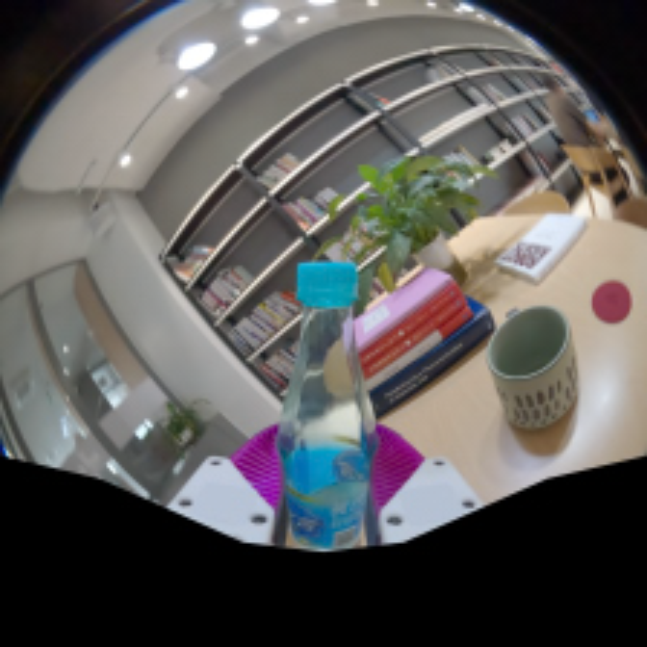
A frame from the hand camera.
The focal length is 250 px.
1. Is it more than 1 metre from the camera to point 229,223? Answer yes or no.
Yes.
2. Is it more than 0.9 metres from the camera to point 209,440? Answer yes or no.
Yes.
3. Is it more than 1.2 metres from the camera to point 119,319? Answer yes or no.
Yes.
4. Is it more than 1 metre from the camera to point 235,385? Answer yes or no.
Yes.
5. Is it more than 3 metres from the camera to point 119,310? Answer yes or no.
No.
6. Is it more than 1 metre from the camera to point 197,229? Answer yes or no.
Yes.
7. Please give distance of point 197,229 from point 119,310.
1.23 metres.
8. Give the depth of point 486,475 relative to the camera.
0.18 metres.
